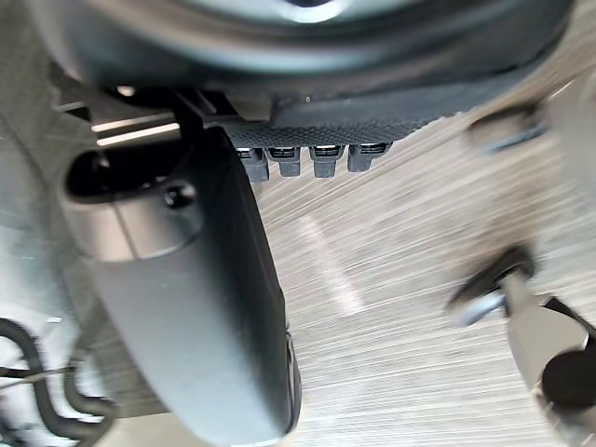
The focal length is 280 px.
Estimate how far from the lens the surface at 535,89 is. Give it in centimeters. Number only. 49
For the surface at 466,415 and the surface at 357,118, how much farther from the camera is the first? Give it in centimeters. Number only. 69
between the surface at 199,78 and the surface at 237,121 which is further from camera surface at 237,121
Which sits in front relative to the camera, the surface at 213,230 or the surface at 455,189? surface at 213,230
